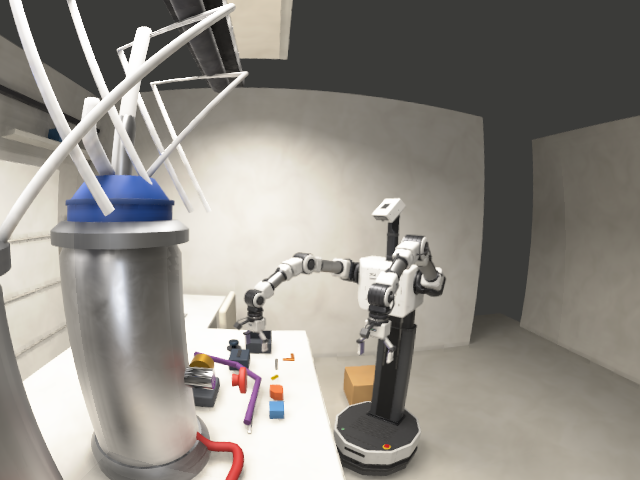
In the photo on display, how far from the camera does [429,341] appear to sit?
3.426 m

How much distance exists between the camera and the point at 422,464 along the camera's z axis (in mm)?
1583

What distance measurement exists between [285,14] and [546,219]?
4.097 m

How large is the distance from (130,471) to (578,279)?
4.452m

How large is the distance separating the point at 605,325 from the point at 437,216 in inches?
98.71

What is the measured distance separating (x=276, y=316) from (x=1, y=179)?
278.2 centimetres

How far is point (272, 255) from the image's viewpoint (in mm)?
3100

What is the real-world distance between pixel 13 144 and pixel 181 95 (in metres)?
1.785

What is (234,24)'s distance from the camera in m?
1.664

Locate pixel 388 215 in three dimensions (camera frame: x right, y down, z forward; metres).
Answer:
(0.330, -0.118, 1.481)

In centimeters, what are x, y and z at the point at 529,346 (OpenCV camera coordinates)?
(272.2, 138.4, 326.7)

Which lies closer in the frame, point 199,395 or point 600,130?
point 199,395

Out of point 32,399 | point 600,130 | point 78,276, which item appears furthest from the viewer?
point 600,130

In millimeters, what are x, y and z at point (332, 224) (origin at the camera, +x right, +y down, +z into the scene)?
(126, -156, 3151)

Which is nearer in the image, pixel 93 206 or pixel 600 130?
pixel 93 206

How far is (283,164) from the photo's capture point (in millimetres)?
3034

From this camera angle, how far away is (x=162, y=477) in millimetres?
555

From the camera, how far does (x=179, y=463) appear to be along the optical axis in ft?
1.992

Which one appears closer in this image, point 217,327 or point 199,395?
point 199,395

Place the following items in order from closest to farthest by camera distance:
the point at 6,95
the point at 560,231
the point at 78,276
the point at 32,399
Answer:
the point at 78,276, the point at 32,399, the point at 6,95, the point at 560,231

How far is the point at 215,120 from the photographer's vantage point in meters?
2.901

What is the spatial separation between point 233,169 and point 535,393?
368.3 centimetres

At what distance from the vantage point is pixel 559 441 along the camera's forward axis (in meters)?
1.492
